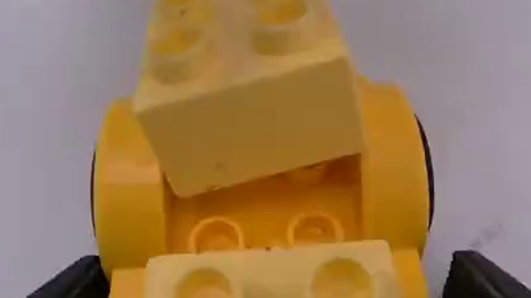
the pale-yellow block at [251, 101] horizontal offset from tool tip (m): left: 0.004
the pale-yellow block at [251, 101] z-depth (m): 0.075
